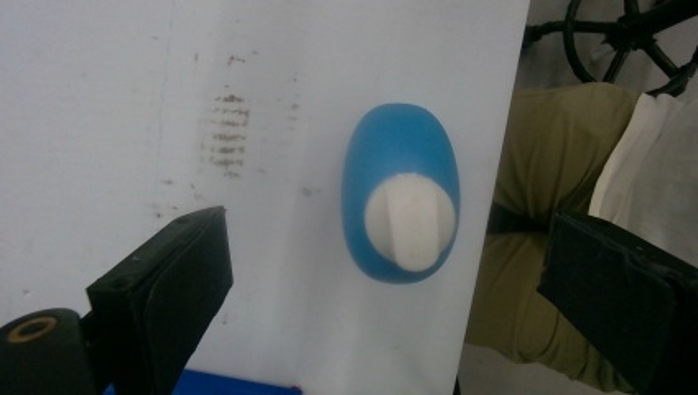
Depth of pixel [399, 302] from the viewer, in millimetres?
326
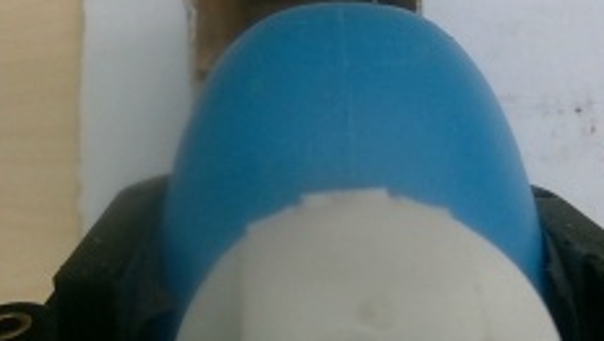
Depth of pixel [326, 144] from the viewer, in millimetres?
75
